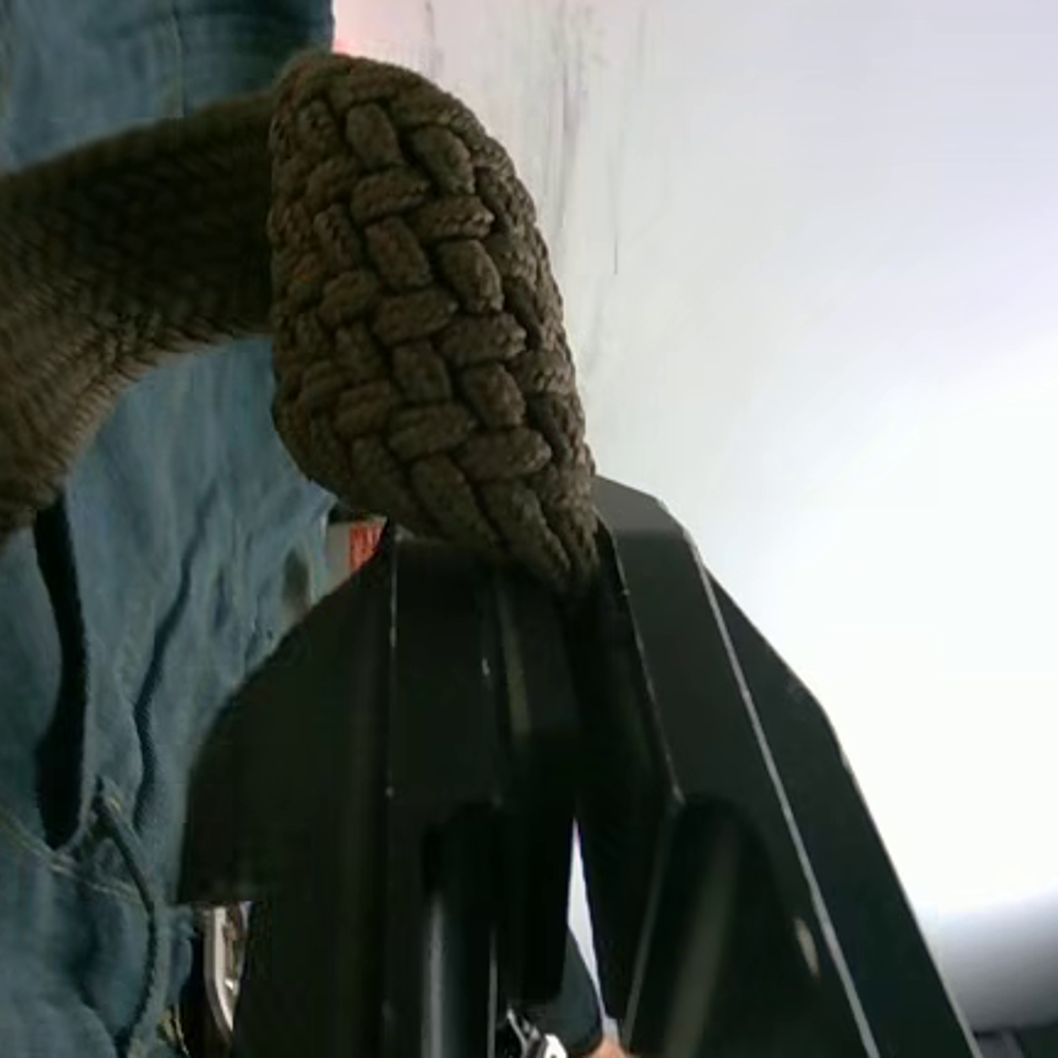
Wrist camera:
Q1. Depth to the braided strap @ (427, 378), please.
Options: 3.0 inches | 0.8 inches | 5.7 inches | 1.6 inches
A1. 3.0 inches

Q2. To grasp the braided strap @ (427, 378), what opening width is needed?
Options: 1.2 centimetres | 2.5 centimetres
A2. 2.5 centimetres

